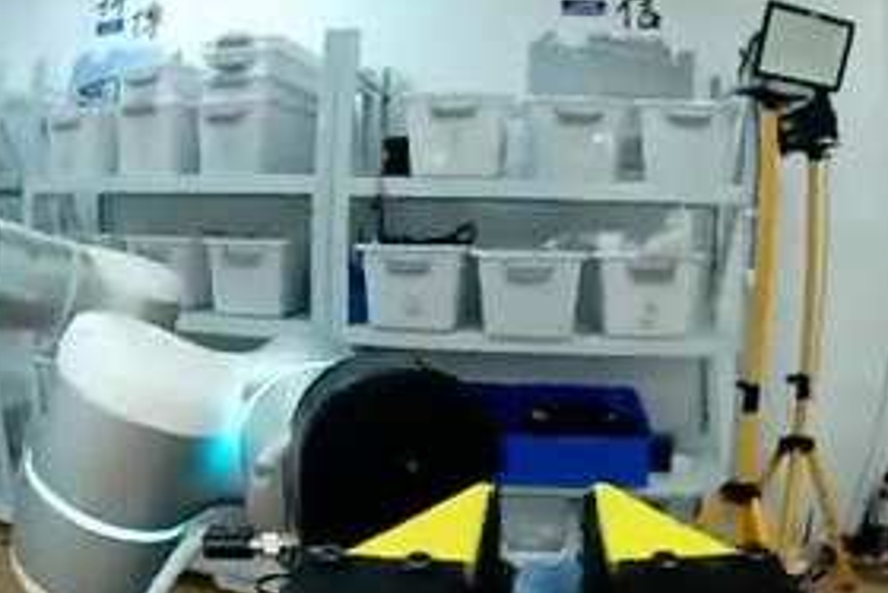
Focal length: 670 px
How wide does the white box located at x=528, y=286 measure? Tell me briefly.
Roughly 0.26 m.
